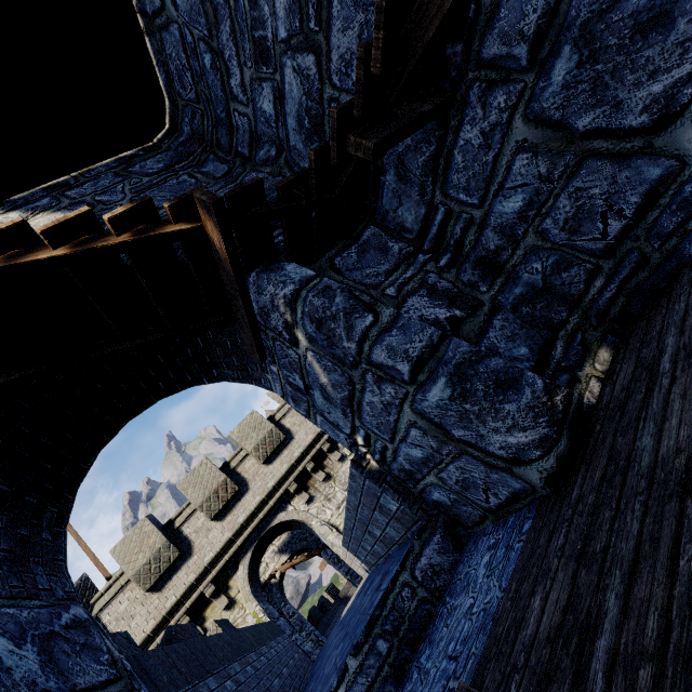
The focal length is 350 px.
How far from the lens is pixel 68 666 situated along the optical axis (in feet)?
8.29

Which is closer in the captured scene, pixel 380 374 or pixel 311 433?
pixel 380 374

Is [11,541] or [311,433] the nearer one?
[11,541]

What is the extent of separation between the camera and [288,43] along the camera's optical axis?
311 centimetres

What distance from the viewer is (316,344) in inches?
118

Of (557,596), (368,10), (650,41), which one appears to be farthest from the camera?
(368,10)

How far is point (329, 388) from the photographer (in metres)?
3.46

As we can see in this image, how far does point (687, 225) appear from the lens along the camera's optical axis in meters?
2.25

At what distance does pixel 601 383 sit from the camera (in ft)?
8.57

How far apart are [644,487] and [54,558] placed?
4.81 metres

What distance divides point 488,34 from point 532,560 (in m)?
3.28

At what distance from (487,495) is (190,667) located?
4.11 meters

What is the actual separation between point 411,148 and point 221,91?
250 centimetres

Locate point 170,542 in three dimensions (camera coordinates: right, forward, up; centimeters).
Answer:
(-582, 1145, -650)

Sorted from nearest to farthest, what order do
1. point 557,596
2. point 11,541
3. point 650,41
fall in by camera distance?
point 557,596 < point 650,41 < point 11,541

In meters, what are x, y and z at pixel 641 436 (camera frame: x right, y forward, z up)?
(1.44, 1.68, -0.44)

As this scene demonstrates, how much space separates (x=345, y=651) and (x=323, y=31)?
20.2 feet

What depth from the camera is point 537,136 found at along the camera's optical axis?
243cm

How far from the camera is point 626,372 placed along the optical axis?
7.52 ft

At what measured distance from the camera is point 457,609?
2752 mm

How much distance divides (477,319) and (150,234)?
2607mm

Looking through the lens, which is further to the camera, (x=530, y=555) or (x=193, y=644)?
(x=193, y=644)

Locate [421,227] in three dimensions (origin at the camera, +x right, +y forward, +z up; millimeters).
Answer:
(739, 3404, 1165)
